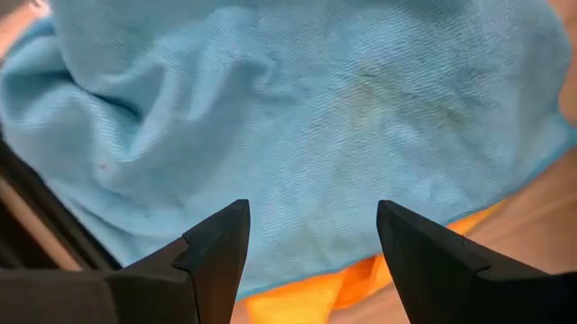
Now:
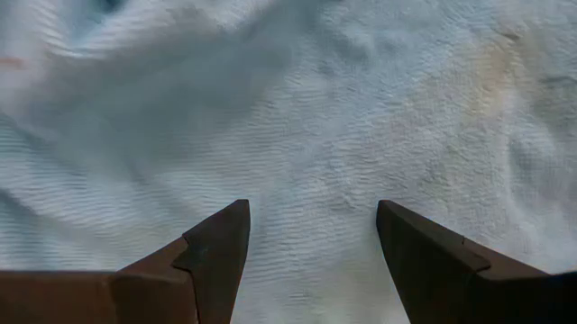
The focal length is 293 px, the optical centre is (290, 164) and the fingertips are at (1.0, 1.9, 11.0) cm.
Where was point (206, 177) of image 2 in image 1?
[215, 199]
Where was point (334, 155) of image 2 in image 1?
[280, 171]
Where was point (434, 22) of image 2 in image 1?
[320, 77]
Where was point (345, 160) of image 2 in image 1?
[287, 173]
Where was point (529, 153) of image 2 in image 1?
[400, 144]
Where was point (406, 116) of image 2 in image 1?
[316, 139]
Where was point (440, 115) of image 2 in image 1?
[335, 135]
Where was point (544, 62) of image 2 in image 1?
[398, 85]
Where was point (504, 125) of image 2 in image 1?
[377, 132]
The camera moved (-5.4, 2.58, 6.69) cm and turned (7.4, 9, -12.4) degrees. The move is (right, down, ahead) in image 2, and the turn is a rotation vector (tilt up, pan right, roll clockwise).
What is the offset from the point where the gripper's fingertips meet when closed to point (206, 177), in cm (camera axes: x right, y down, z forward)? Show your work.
Match in image 1: (215, 199)
Lens distortion: small
Without the rotation = (215, 199) rotated by (-7.4, -9, 12.4) degrees = (151, 217)
Shift in x = 151 - 206 = -55 px
Pixels from centre = 151 - 290 = -139 px
Depth = (focal length * move right - pixels from centre * move ahead) / shift = (293 * (-5.4) - (-139) * 6.69) / (-55) = (-1582.2 - (-929.91)) / (-55) = -652.29 / (-55) = 11.9 cm
Right of the camera = (x - centre x) * depth / focal length = (206 - 290) * 11.9 / 293 = -3.4 cm
Down from the camera = (y - centre y) * depth / focal length = (177 - 164) * 11.9 / 293 = 0.5 cm
Offset = (right, down, depth) - fingertips = (-3.4, 0.5, 11.9) - (1.0, 1.9, 11.0) = (-4.4, -1.4, 0.9) cm
Between the fingers? maybe
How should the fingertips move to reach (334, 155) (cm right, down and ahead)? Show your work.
Match in image 1: (280, 171)
Lens distortion: small
Without the rotation = (280, 171) rotated by (-7.4, -9, 12.4) degrees = (228, 202)
Shift in x = 228 - 334 = -106 px
Pixels from centre = 228 - 290 = -62 px
Depth = (focal length * move right - pixels from centre * move ahead) / shift = (293 * (-5.4) - (-62) * 6.69) / (-106) = (-1582.2 - (-414.78)) / (-106) = -1167.42 / (-106) = 11.0 cm
Right of the camera = (x - centre x) * depth / focal length = (334 - 290) * 11.0 / 293 = 1.7 cm
Down from the camera = (y - centre y) * depth / focal length = (155 - 164) * 11.0 / 293 = -0.3 cm
Offset = (right, down, depth) - fingertips = (1.7, -0.3, 11.0) - (1.0, 1.9, 11.0) = (0.7, -2.2, 0.0) cm
Between the fingers? no
